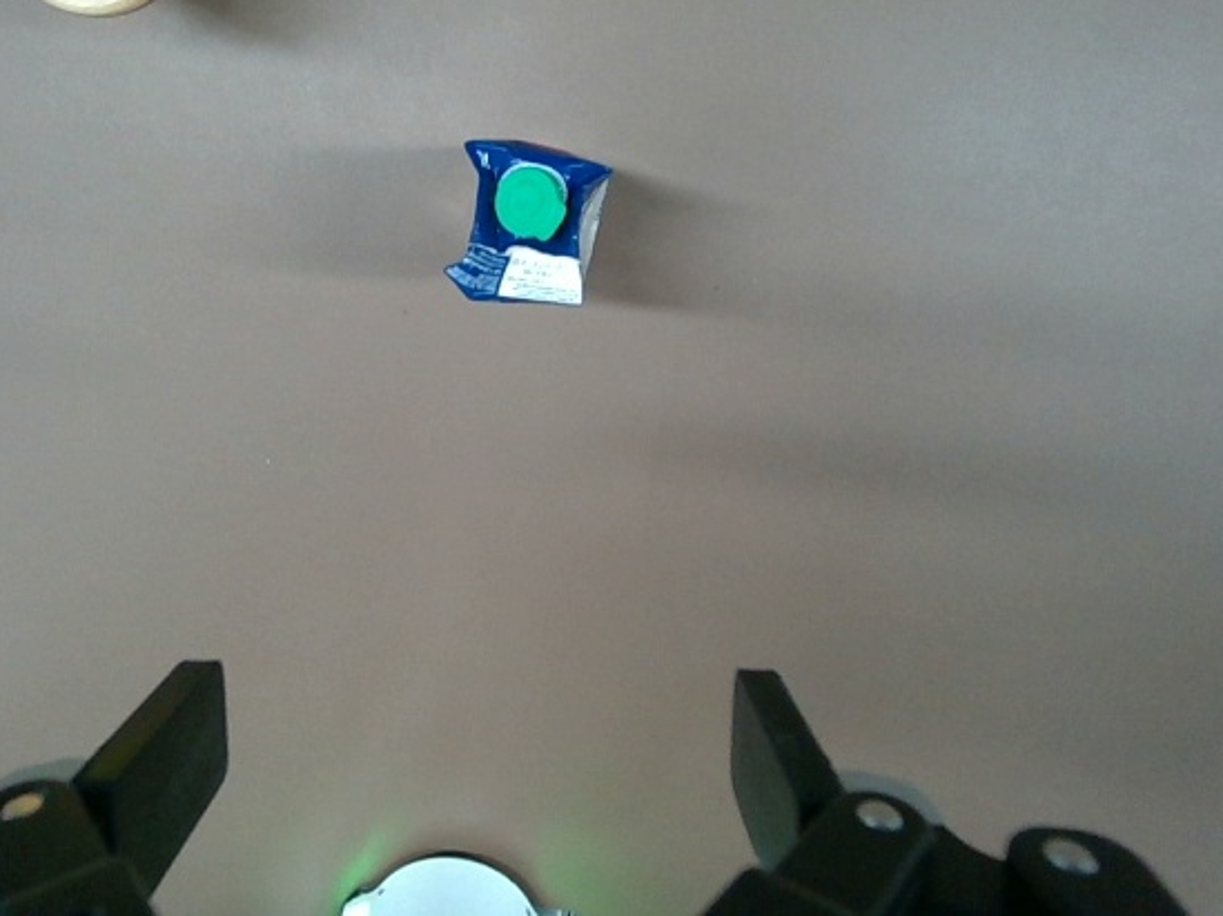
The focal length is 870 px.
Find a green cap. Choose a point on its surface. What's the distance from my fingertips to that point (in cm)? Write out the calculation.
Where the fingertips would meet: at (480, 717), depth ≈ 16.4 cm
Green cap: at (531, 201), depth ≈ 38.2 cm
Ahead = object depth - fingertip depth = 38.2 - 16.4 = 21.8 cm
Right of the fingertips ≈ 0.9 cm
Down from the fingertips ≈ -14.6 cm
Total distance = √(ahead² + right² + down²) = √(21.8² + 0.9² + (-14.6)²) = 26.3 cm
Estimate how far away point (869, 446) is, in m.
0.615
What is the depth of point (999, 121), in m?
0.559
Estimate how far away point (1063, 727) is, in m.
0.661
